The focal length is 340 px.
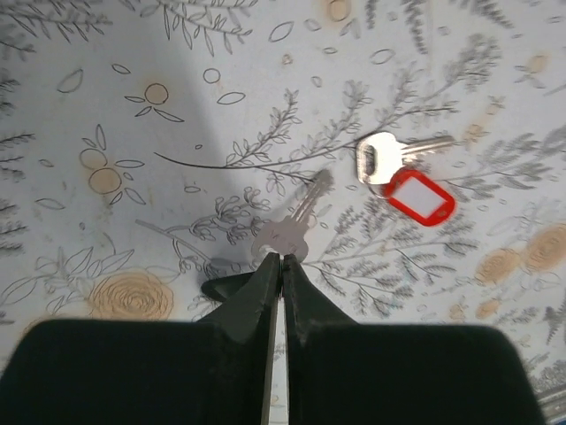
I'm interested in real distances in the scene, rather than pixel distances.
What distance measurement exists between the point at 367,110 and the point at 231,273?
0.337ft

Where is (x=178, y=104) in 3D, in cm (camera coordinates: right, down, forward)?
(-4.2, -4.4, 13.5)

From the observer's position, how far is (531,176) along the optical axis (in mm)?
196

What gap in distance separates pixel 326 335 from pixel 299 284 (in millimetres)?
71

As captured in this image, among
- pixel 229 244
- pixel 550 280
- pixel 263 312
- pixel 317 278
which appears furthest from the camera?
pixel 550 280

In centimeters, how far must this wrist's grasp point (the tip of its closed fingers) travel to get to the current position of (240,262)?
3.2

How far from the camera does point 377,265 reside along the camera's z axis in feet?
0.65

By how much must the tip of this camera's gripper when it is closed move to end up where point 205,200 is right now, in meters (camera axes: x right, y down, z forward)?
(-0.032, -0.026, 0.006)

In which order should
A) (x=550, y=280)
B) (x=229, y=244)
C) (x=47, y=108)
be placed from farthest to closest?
(x=550, y=280) → (x=229, y=244) → (x=47, y=108)

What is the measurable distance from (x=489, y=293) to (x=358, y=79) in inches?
7.07

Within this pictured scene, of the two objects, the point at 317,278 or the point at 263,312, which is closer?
the point at 263,312

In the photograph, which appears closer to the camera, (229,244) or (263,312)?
(263,312)

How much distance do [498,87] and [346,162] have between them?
3.27 inches

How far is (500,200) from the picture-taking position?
199 mm

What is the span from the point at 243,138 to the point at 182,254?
63 millimetres

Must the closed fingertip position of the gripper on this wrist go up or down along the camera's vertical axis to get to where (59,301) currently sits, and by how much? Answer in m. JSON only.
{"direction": "down", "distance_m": 0.021}

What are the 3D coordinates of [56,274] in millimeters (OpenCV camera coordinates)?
(-104, 26, 155)

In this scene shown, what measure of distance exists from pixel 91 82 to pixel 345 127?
103mm

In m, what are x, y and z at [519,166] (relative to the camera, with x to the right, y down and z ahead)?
(0.131, -0.029, 0.190)

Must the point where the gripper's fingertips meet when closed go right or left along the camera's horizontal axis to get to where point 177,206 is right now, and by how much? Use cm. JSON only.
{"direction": "left", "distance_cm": 4.4}

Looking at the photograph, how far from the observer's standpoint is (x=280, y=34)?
132 millimetres

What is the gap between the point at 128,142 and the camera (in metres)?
0.14

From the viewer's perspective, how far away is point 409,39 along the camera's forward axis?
145 mm

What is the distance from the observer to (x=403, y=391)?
0.03m

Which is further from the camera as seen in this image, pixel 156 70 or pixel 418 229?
pixel 418 229

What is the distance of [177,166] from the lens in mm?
146

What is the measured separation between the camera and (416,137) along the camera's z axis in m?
0.17
